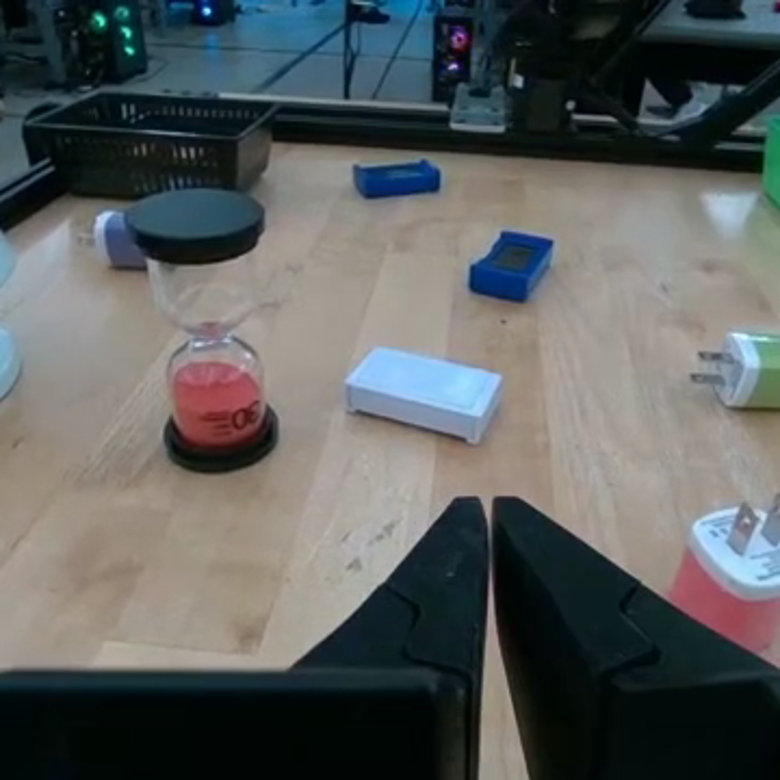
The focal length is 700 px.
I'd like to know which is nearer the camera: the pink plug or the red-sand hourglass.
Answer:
The pink plug
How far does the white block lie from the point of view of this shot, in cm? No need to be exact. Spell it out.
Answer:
Twenty-nine centimetres
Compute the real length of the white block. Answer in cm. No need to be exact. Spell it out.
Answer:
Six centimetres
